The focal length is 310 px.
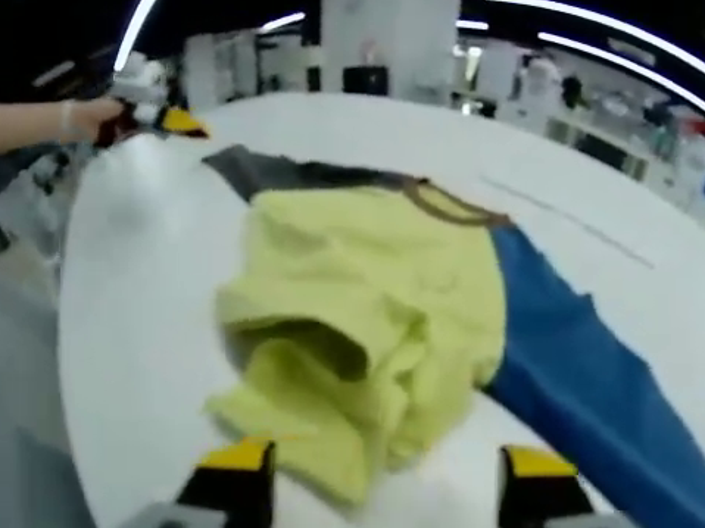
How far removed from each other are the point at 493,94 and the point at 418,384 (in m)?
2.542

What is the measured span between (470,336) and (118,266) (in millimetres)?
372

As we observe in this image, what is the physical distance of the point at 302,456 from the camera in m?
0.134

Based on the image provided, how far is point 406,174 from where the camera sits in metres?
0.413

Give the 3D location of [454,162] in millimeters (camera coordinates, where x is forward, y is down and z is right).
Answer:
(501, -182, 173)

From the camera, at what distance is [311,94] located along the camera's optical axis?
1.409m

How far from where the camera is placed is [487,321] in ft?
0.675

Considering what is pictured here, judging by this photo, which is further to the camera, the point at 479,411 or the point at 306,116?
the point at 306,116

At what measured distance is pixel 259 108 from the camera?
3.740 ft

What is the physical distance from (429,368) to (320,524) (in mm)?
111

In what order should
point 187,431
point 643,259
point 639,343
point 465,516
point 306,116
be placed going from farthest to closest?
point 306,116 → point 643,259 → point 639,343 → point 187,431 → point 465,516

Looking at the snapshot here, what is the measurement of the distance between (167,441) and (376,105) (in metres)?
1.149

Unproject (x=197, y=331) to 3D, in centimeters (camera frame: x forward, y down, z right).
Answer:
(21.1, 4.8, -11.9)

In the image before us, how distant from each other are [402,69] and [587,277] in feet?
9.012

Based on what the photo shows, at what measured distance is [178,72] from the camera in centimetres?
390.3

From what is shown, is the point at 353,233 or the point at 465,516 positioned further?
the point at 353,233

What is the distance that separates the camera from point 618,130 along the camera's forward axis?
237.9 centimetres

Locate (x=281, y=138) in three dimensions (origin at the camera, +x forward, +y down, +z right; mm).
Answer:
(638, -281, -160)

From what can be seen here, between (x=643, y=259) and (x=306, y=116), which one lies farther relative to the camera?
(x=306, y=116)

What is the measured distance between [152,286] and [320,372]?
0.206 m

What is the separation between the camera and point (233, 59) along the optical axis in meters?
4.342

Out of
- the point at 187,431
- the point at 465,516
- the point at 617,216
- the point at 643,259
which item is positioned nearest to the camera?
the point at 465,516

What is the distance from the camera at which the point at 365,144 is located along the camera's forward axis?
56.9cm
